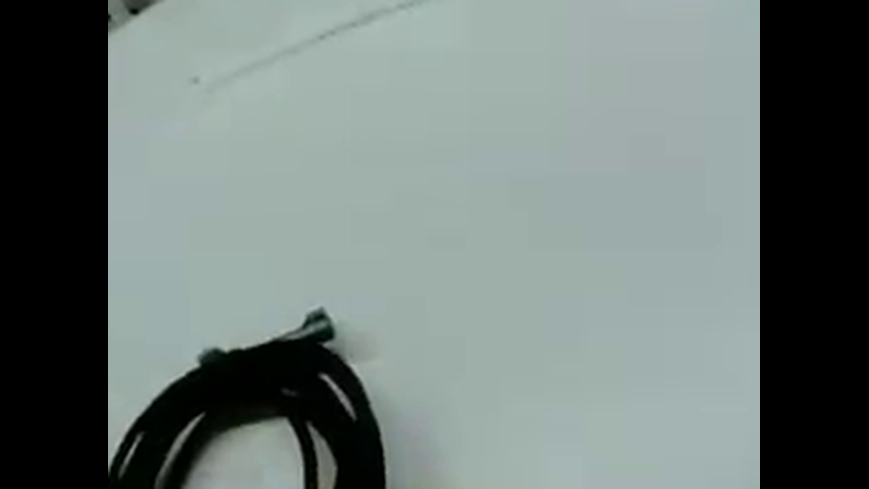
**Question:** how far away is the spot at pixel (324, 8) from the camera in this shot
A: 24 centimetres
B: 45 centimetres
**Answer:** B

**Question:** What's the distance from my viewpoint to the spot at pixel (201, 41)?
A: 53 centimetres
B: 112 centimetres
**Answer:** A

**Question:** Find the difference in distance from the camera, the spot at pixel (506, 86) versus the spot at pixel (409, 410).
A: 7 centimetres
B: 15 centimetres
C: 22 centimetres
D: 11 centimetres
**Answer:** D

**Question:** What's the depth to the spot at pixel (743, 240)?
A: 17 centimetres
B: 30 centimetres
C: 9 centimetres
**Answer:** A

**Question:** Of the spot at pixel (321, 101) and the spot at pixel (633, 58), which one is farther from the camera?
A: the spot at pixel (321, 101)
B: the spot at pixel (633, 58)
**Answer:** A

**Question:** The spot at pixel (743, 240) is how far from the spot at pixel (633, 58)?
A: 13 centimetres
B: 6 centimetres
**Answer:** A

